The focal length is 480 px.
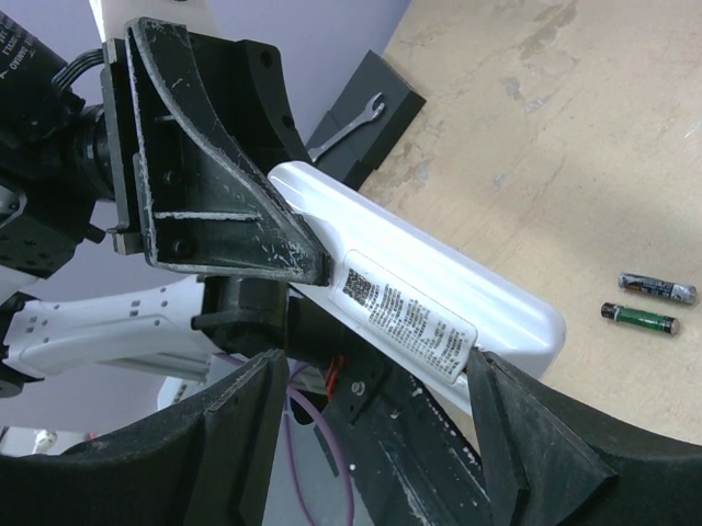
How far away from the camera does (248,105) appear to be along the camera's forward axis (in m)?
0.224

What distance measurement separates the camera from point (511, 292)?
14.8 cm

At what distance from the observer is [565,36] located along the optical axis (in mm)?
395

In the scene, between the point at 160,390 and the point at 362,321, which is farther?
the point at 160,390

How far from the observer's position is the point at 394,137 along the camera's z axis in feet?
1.812

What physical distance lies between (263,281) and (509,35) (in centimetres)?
33.4

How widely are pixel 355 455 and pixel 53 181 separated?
32.2cm

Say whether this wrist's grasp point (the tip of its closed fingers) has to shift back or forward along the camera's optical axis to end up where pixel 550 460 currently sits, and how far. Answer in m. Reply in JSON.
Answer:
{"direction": "back", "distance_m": 0.069}

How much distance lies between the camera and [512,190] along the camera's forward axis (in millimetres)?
390

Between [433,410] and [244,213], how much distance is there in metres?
0.263

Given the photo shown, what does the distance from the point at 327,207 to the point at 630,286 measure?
209 mm

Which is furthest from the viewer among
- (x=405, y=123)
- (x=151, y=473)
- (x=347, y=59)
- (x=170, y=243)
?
(x=347, y=59)

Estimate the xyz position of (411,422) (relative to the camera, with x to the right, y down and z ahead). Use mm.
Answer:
(52, 135, 397)

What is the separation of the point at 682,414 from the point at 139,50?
310 mm

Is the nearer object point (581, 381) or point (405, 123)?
point (581, 381)

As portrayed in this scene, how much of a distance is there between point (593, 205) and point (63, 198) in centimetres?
34.1

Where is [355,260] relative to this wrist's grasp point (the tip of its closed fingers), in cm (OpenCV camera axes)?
(-0.6, -2.9, 2.3)

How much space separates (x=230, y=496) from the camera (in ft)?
0.322

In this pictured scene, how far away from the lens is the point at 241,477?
10.5 centimetres

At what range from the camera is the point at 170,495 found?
71 mm

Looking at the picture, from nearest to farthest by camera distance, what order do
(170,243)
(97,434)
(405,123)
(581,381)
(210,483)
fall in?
(210,483) → (170,243) → (581,381) → (405,123) → (97,434)

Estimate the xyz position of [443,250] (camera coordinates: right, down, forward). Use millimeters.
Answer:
(32, -4, 161)

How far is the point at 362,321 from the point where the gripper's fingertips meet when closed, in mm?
28

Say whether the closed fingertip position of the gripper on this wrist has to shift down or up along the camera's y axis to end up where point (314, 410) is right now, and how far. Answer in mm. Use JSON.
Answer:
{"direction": "down", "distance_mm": 94}

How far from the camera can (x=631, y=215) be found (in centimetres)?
30.0

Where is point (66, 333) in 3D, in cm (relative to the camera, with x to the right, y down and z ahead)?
(-25.7, 6.4, 44.5)

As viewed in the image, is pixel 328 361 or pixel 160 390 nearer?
pixel 328 361
